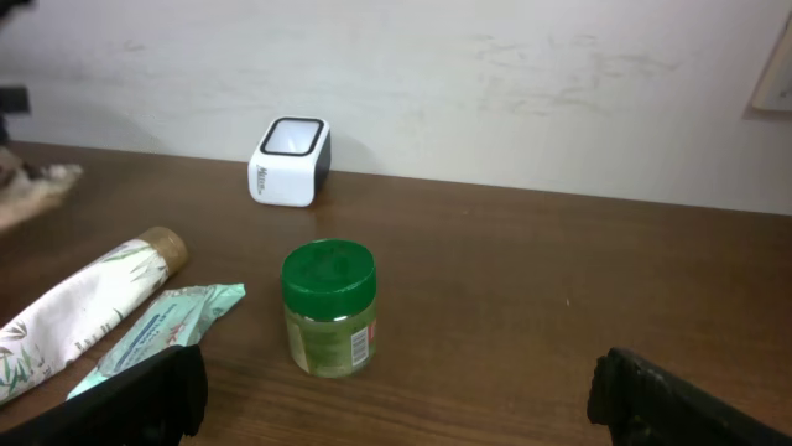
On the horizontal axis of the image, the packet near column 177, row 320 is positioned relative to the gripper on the left.
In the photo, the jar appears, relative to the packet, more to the right.
